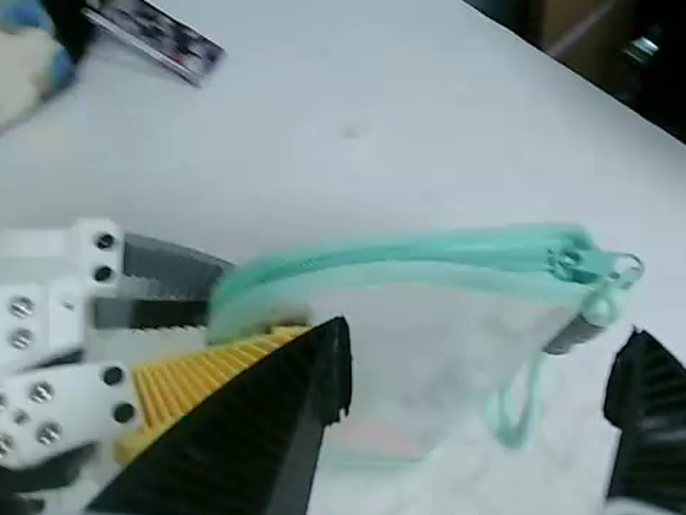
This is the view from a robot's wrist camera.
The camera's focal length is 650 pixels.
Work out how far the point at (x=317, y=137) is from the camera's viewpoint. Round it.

20 in.

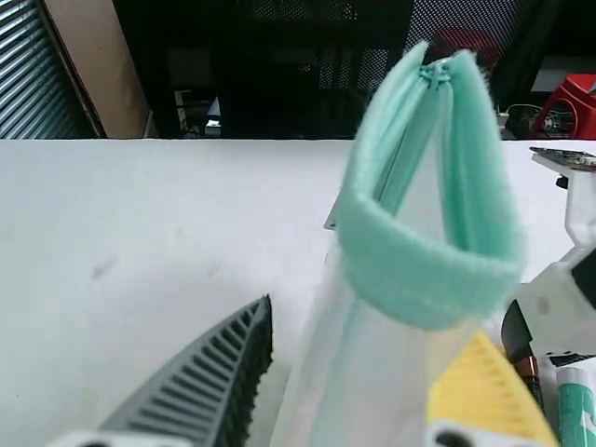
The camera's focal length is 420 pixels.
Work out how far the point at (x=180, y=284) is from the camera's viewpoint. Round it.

13 in.

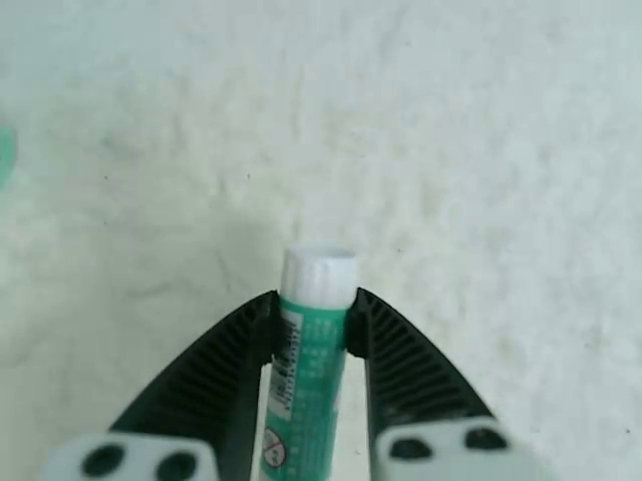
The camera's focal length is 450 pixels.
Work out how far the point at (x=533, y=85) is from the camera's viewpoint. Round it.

9 in.

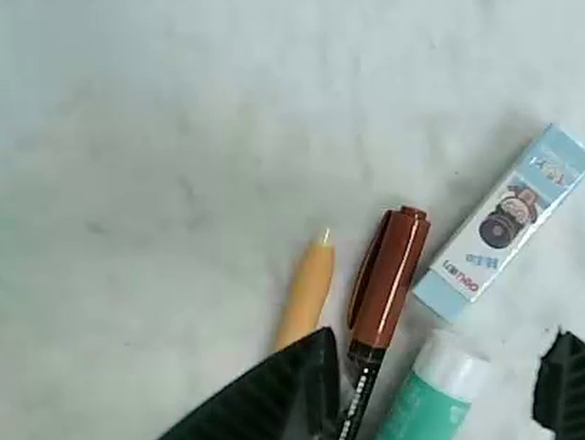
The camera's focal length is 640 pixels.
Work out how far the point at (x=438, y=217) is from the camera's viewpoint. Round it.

8 in.

